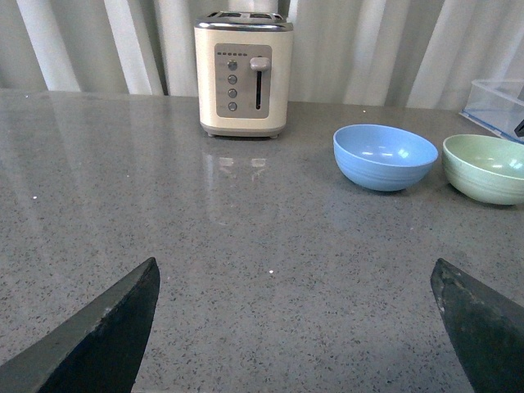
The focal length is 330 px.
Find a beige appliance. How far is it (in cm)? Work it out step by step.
Pixel: (242, 47)
Edges: (197, 73), (289, 75)
Size in the image = sqrt((289 - 197)**2 + (75 - 73)**2) = 92 px
Physical size ~ 14.2 cm
Distance from the camera = focal length * physical size / size in the image = 330 * 14.2 / 92 = 50.9 cm
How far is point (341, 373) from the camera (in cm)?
22.5
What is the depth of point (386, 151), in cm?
48.4
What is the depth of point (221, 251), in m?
0.33
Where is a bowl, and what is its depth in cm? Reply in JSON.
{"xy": [404, 159], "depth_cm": 46.4}
